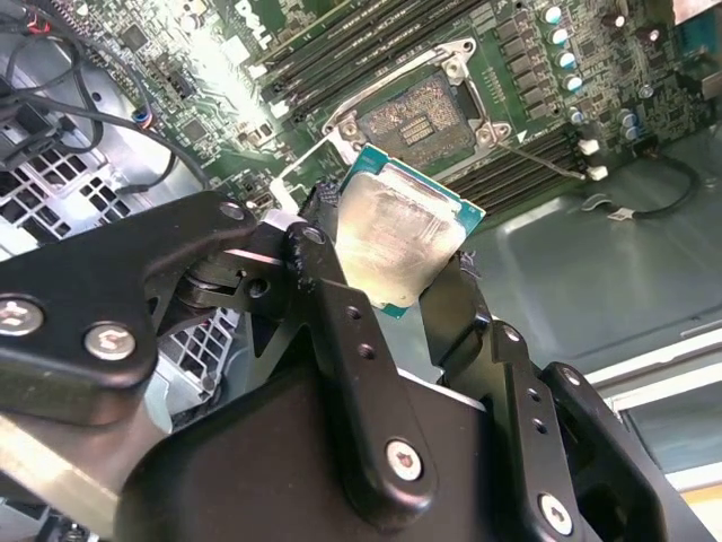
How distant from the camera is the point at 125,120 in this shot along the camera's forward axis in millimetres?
271

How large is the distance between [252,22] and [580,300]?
237 mm

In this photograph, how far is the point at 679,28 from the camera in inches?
9.47

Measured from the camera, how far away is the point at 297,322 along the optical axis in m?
0.092

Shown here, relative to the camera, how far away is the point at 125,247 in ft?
0.256

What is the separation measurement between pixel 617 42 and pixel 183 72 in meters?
0.251

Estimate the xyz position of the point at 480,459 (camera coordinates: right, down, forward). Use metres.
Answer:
(0.021, 0.034, 0.079)

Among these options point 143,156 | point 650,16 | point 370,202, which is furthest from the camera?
point 143,156

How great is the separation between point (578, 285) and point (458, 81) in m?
0.135

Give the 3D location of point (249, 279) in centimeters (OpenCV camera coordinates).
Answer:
(-2.6, 0.2, 10.7)

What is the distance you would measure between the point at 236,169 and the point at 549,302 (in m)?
0.213

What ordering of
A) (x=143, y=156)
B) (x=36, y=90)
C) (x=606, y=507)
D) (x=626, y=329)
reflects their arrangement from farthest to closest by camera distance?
(x=143, y=156), (x=36, y=90), (x=626, y=329), (x=606, y=507)

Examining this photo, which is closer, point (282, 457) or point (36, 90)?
point (282, 457)

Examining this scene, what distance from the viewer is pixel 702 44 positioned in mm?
244

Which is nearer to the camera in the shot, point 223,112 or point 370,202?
point 370,202

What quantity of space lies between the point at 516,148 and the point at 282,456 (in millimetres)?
271

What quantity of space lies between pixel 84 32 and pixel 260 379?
261mm

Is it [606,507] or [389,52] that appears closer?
[606,507]

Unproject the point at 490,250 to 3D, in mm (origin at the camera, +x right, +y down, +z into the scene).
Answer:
(90, -13, 309)

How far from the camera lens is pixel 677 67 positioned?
256mm

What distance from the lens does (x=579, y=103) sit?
0.268 m

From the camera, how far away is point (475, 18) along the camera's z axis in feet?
0.802

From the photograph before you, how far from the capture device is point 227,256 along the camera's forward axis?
0.101 metres
